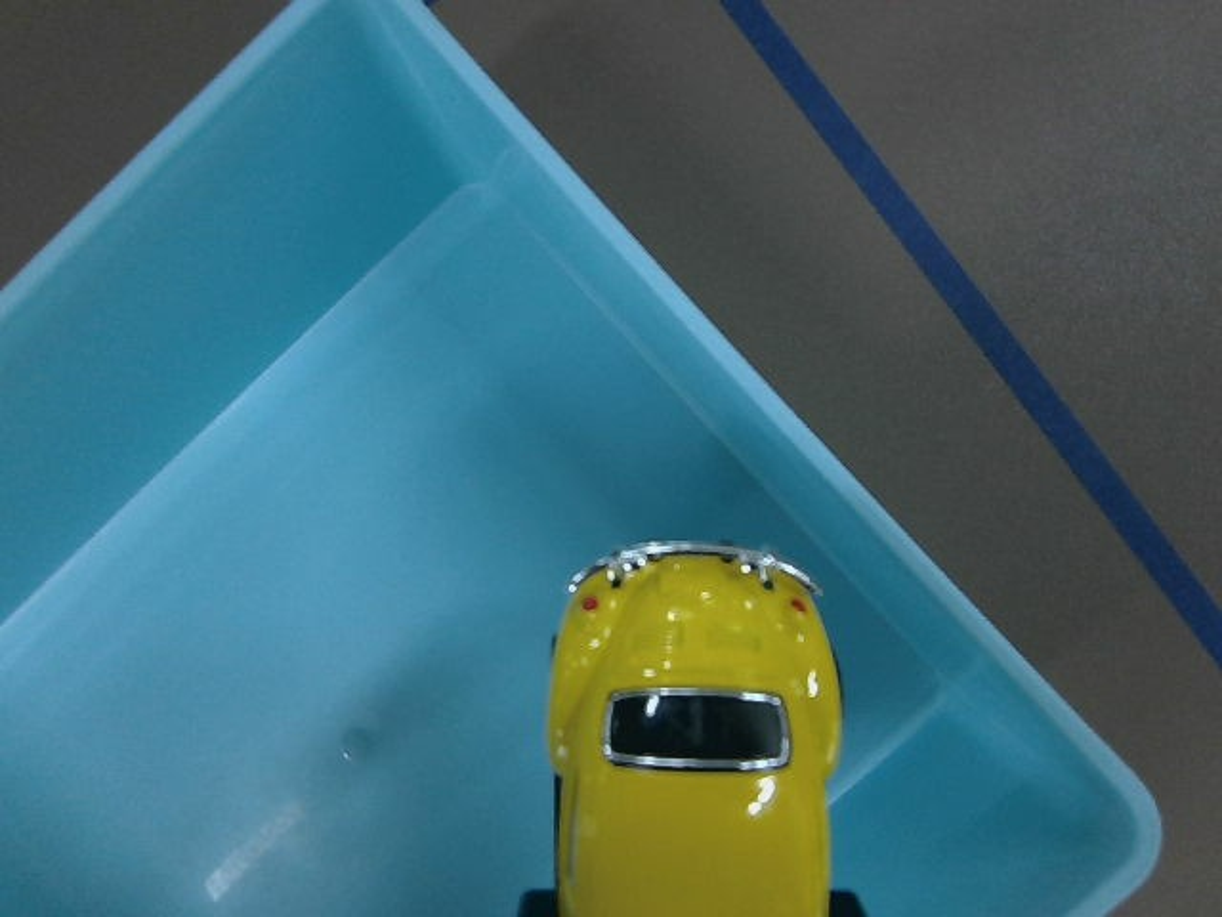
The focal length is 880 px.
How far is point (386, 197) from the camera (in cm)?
25.4
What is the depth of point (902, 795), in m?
0.24
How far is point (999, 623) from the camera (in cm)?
27.1
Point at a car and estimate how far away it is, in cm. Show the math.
Location: (694, 711)
Opposite edges: (548, 728), (841, 728)
Apparent size = 841 − 548 = 293 px
Real size ≈ 4.4 cm
Distance = focal length × real size ÷ apparent size = 880 × 4.4 ÷ 293 = 13.2 cm
